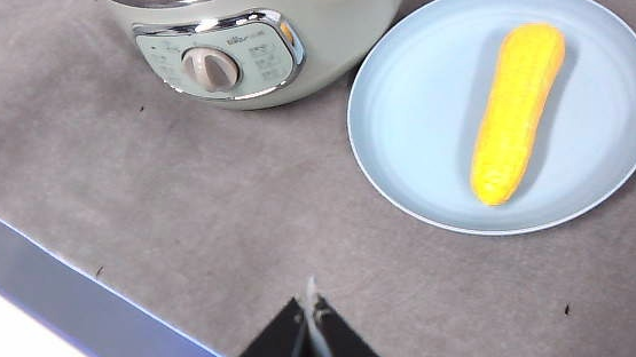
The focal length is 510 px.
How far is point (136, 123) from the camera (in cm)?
48.4
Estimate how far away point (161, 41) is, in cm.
35.5
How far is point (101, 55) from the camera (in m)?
0.537
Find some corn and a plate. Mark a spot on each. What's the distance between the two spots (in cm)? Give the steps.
Corn: pixel (532, 50), depth: about 34.3 cm
Plate: pixel (422, 84), depth: about 40.2 cm
Offset in the image plane: about 6.0 cm
Depth offset = 40.2 - 34.3 = 5.9 cm
Straight-line distance = sqrt(offset in the image plane^2 + depth offset^2) = sqrt(6.0^2 + 5.9^2) = 8.4 cm
